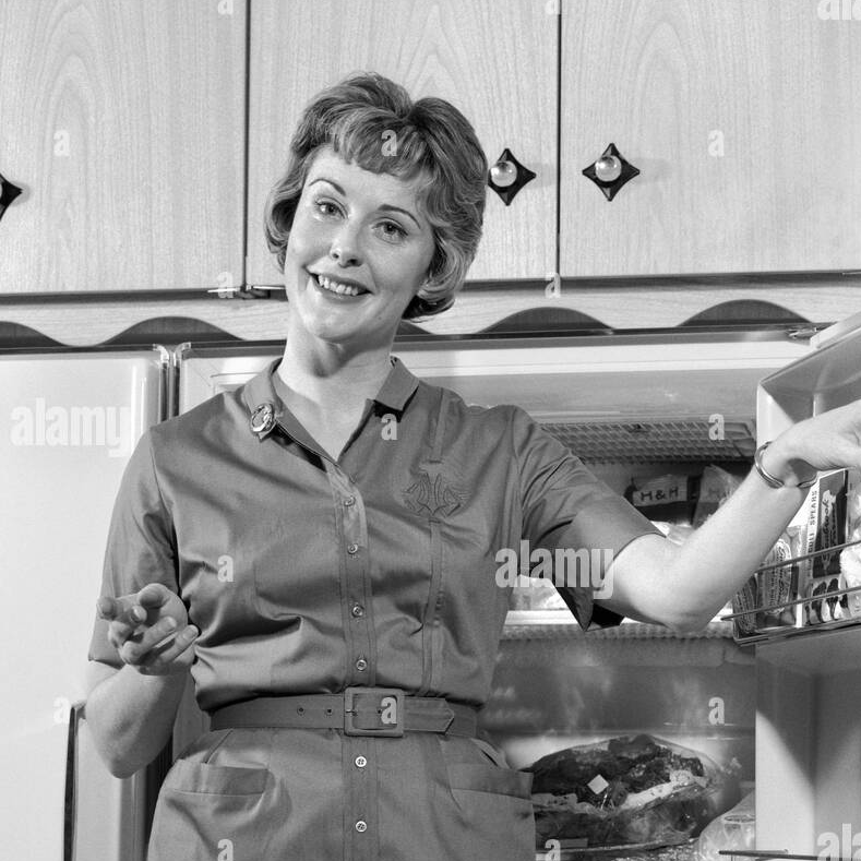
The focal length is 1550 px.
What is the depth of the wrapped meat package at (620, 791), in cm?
231.1
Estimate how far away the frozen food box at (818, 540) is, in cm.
170.8
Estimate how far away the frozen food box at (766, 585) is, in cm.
180.5
